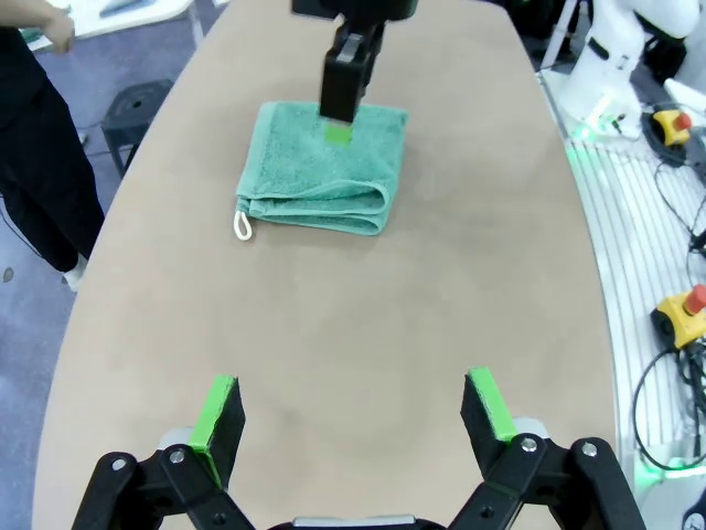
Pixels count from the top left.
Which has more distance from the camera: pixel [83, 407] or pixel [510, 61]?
pixel [510, 61]
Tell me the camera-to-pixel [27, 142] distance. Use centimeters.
approx. 65.9 cm
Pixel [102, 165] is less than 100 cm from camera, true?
no
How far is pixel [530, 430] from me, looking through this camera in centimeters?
approx. 9.7 cm
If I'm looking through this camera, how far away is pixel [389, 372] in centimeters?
approx. 35.6 cm
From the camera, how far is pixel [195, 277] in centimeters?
approx. 39.9 cm
